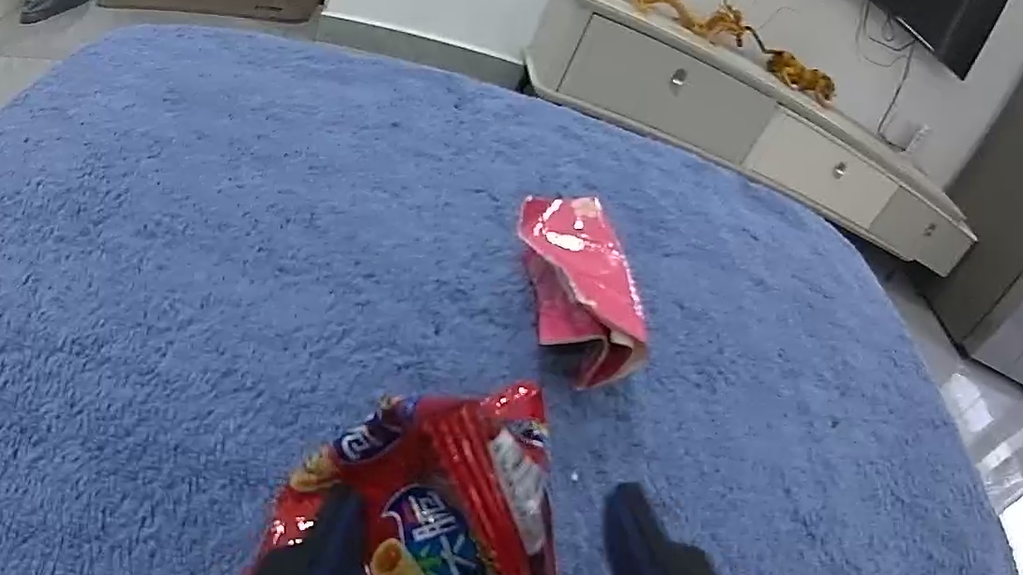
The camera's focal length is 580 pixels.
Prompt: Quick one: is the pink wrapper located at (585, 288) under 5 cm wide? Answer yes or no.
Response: Yes

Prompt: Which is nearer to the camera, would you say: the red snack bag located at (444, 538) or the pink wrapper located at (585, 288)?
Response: The red snack bag

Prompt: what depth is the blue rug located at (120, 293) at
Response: 16.3 cm

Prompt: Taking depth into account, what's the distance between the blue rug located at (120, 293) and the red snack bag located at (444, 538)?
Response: 13.7 cm

